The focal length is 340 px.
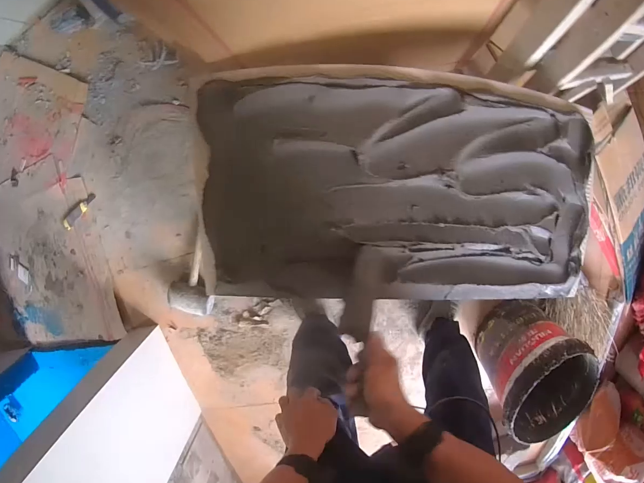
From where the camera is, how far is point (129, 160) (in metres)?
0.84

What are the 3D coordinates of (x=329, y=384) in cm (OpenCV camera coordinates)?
(2.4, 29.0, 64.2)

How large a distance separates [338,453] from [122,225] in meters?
0.86

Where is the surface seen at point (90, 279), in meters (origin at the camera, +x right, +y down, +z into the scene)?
(-0.759, 0.115, 0.910)

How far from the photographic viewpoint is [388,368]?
0.43m

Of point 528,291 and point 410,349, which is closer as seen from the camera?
point 528,291

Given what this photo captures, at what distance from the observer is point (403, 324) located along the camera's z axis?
0.94 meters

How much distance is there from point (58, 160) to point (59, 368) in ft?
2.85

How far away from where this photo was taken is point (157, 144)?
82.1 centimetres

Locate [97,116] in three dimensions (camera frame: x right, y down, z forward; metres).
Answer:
(-0.647, -0.396, 0.786)

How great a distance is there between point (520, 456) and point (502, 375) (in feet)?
1.86

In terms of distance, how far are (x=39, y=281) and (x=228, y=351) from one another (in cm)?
78.8

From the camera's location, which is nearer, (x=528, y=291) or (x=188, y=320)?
(x=528, y=291)

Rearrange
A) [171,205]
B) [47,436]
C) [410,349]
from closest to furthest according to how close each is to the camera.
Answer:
[47,436] < [171,205] < [410,349]

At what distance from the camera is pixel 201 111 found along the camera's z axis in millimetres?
486

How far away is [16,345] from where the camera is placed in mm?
968

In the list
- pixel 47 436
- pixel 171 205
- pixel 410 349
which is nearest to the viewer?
pixel 47 436

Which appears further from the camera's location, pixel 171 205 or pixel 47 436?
pixel 171 205

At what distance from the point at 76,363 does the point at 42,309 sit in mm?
263

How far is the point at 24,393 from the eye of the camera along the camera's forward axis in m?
0.99

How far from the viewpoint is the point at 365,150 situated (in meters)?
0.51

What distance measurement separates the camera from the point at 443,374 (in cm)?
68.1

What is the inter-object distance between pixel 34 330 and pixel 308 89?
137.7cm
